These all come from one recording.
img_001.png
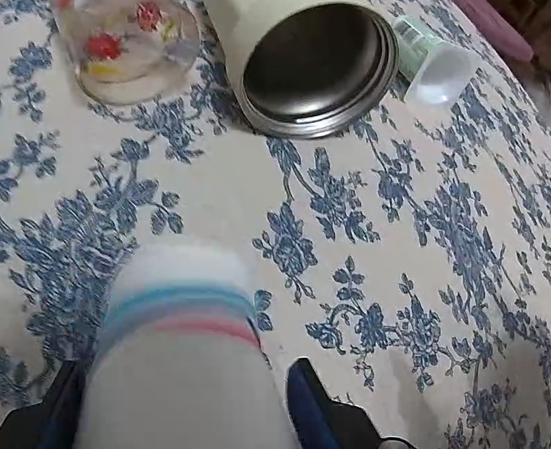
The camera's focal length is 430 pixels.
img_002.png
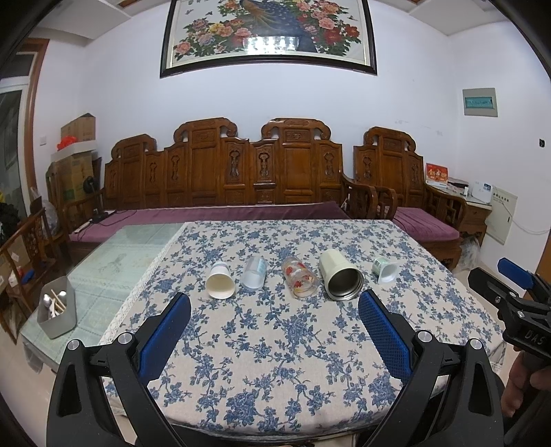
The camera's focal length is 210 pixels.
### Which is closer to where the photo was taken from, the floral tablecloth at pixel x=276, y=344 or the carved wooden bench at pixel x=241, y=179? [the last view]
the floral tablecloth

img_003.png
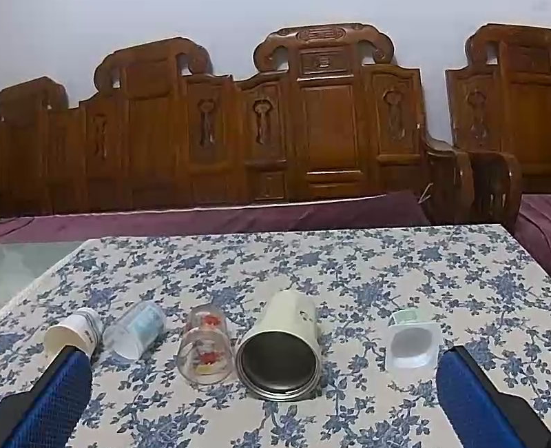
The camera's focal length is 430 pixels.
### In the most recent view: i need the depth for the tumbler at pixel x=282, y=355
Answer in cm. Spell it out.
forty-seven centimetres

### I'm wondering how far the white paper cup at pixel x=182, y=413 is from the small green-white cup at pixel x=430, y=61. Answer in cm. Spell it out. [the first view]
thirty-one centimetres

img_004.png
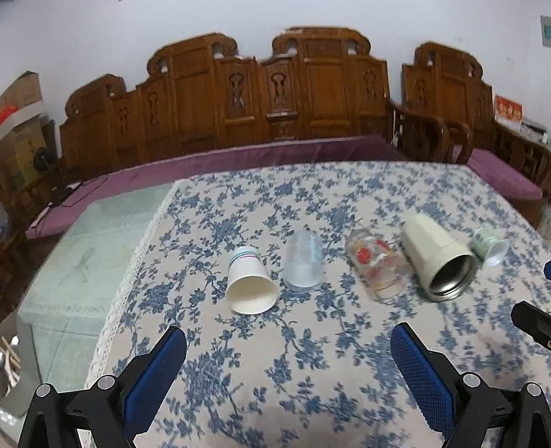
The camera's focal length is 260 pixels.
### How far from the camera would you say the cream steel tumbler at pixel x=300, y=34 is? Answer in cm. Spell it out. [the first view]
twenty-three centimetres

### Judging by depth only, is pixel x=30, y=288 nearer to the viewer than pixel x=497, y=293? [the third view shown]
no

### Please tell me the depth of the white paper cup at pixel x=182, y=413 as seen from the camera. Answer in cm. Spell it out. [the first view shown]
eight centimetres

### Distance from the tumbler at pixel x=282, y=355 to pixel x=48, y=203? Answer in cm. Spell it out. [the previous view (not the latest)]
one hundred sixty-nine centimetres

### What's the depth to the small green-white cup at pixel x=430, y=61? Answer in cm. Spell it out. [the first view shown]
thirty centimetres

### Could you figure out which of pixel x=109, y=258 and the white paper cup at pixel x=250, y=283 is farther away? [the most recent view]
pixel x=109, y=258

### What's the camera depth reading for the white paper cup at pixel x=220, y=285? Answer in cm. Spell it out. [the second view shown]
forty-seven centimetres

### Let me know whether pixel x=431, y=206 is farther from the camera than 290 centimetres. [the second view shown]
no

